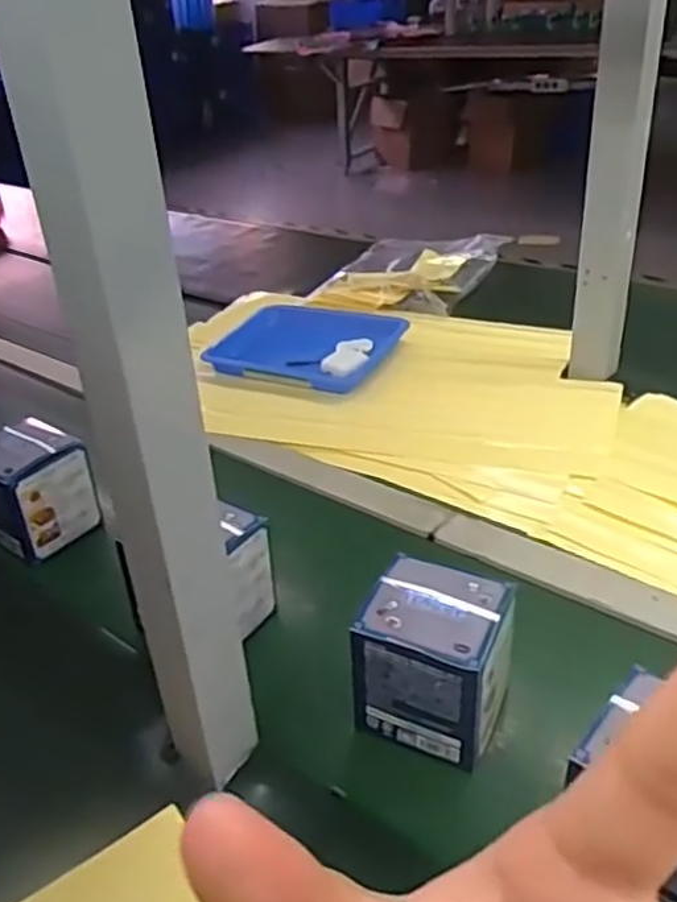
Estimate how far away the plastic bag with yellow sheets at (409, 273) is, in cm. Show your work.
Endpoints: (306, 299), (513, 240)
Actual span ≈ 32.6 cm
Apparent span = √((513 - 306)² + (299 - 240)²) = 215 px
Focal length ≈ 800 px
Distance = focal length · actual span / apparent span = 800 · 32.6 / 215 = 121.3 cm
